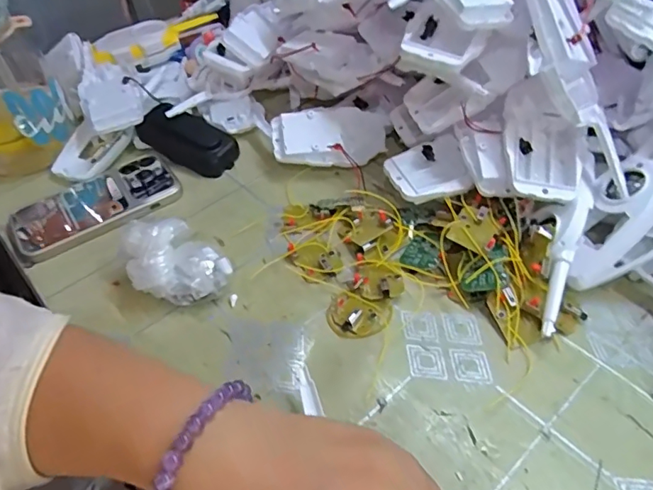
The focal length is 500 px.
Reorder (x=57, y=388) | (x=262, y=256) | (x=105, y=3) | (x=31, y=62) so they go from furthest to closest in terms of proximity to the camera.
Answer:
(x=105, y=3), (x=31, y=62), (x=262, y=256), (x=57, y=388)

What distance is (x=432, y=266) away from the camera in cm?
39.7

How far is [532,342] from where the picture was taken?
0.356 metres

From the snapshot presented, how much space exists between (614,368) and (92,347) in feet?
1.089

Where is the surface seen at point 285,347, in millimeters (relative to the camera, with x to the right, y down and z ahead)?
(-30, 74, 361)

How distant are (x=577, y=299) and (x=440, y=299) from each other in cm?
10.3

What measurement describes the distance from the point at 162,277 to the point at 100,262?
0.304ft

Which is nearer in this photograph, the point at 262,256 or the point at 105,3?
the point at 262,256

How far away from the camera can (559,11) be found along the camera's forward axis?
35.4 centimetres

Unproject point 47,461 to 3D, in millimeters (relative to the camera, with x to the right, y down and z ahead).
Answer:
(-139, 108, 247)

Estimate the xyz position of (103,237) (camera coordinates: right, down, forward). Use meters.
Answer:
(-0.201, -0.007, 0.449)

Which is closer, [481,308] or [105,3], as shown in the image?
[481,308]

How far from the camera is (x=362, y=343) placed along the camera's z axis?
1.187 feet

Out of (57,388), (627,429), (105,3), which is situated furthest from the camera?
(105,3)

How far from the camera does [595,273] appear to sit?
0.363 meters

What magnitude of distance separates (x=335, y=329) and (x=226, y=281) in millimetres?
94

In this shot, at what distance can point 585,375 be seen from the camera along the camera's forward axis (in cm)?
33.8

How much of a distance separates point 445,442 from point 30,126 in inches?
18.57

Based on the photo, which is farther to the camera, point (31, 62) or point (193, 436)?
point (31, 62)

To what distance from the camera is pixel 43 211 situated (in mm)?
554

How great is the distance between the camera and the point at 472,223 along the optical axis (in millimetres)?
391

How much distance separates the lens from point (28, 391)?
0.788 feet

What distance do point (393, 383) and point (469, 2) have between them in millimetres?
276
